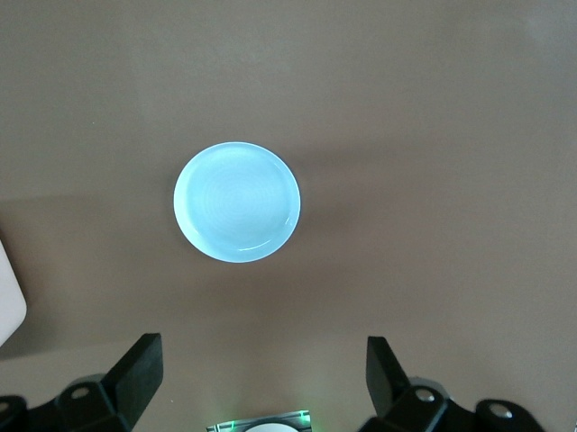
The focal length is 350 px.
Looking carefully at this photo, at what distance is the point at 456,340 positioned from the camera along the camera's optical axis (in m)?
0.653

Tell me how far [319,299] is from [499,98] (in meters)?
0.421

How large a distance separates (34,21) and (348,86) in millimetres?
412

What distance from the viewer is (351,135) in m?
0.516

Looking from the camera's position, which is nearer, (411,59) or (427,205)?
(411,59)

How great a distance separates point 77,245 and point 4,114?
0.200 metres

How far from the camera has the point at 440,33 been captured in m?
0.484

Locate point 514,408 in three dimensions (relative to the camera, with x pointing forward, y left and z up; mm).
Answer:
(96, -62, -53)

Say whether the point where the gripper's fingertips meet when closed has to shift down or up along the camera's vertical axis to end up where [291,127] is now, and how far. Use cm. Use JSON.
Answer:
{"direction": "up", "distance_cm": 19.0}

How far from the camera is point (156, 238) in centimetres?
53.7

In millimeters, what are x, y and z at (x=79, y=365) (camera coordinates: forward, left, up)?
(595, 363, -256)

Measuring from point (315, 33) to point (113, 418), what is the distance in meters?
0.492

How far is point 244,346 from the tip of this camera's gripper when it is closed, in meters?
0.484

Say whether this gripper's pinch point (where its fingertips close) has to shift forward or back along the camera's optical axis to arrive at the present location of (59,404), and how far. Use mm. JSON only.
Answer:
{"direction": "back", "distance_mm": 65}

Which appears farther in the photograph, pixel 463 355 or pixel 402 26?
pixel 463 355

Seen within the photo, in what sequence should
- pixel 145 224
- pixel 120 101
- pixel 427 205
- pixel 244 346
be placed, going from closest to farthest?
pixel 120 101, pixel 145 224, pixel 427 205, pixel 244 346

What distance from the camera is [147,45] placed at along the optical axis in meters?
0.455

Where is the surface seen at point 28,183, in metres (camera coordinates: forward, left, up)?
(0.493, 0.375, 0.049)

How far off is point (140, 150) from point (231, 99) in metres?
0.149

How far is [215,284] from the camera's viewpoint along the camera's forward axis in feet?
1.871

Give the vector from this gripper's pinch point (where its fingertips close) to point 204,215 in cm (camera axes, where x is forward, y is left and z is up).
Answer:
(36.4, 12.0, 6.3)

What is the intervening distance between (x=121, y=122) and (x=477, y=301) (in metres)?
0.659

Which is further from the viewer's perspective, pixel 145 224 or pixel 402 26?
pixel 145 224

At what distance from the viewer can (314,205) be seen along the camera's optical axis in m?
0.544

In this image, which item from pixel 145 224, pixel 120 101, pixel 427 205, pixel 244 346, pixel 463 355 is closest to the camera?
pixel 120 101

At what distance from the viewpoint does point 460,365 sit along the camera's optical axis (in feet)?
2.212

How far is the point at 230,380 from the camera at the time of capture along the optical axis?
63.3 centimetres
